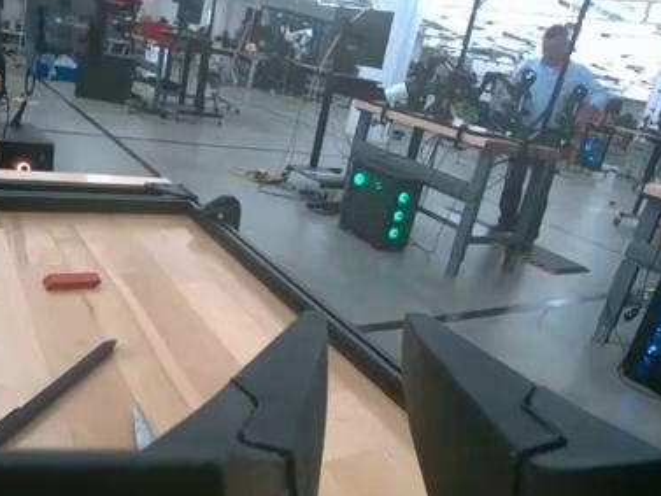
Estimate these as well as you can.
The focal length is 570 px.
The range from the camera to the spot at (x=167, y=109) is 206.9 inches.
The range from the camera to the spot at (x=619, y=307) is 120.3 inches.
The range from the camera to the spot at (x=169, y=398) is 15.9 inches.
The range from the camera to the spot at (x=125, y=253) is 25.1 inches.
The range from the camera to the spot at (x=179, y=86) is 200.7 inches.
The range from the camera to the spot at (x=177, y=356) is 18.1 inches.
